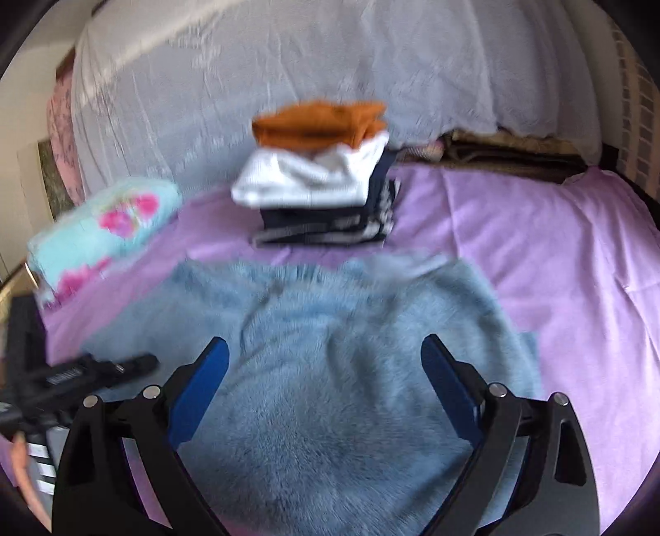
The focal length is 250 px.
<question>How far does the spot at (337, 229) lie from the point of view of this shot?
[A] 6.9 inches
[B] 12.8 inches
[C] 44.4 inches
[D] 23.9 inches</question>
<answer>B</answer>
<question>For the log: distance between the spot at (142, 197) and the spot at (366, 483)?
[A] 38.1 inches
[B] 25.8 inches
[C] 17.5 inches</question>
<answer>B</answer>
<question>Work out how far the spot at (142, 197) is from the camera's viewpoint.
[A] 49.2 inches
[B] 30.0 inches
[C] 18.4 inches</question>
<answer>C</answer>
<question>Judge whether the spot at (383, 400) lies more than 3 inches away from the camera.
[A] No
[B] Yes</question>
<answer>B</answer>
<question>Pick the farther one: the spot at (379, 259) or the spot at (123, 371).
[A] the spot at (379, 259)
[B] the spot at (123, 371)</question>
<answer>A</answer>
<question>Can you tell how far the spot at (366, 483) is from the camera?
[A] 3.8 inches
[B] 2.4 inches</question>
<answer>A</answer>
